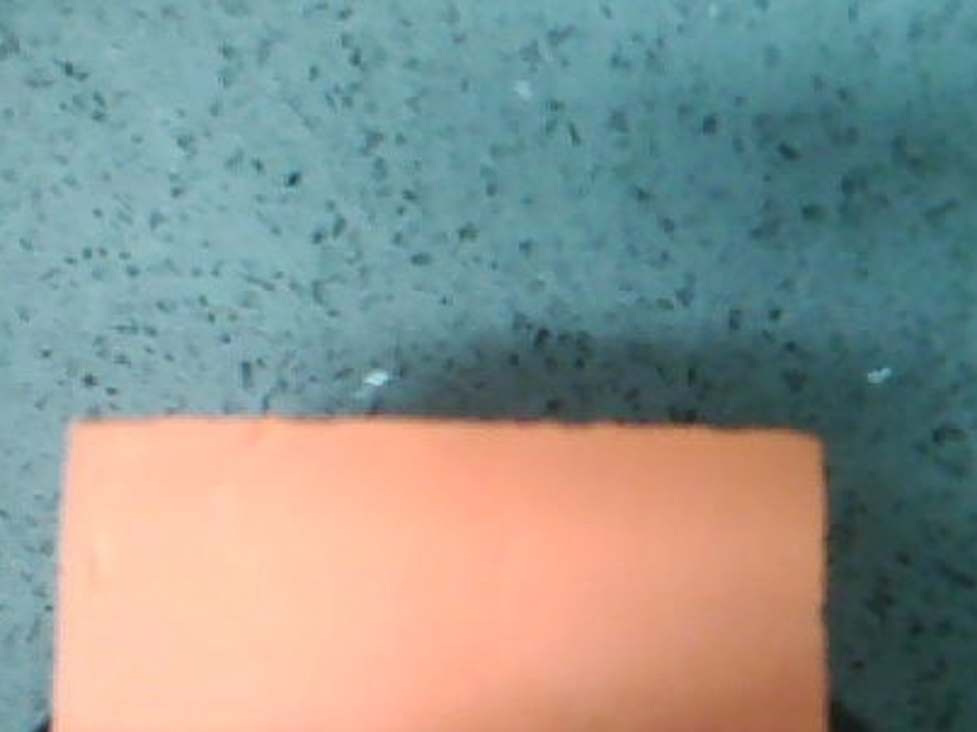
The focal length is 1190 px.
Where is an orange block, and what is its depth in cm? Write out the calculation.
Location: (444, 711)
Edge pixels: (52, 723), (825, 723)
Apparent size = 825 - 52 = 773 px
Actual size ≈ 5.2 cm
Distance from the camera = focal length × actual size / apparent size = 1190 × 5.2 / 773 = 8.0 cm
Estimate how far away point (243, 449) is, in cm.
9.1
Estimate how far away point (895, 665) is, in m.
0.15
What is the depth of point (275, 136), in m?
0.17
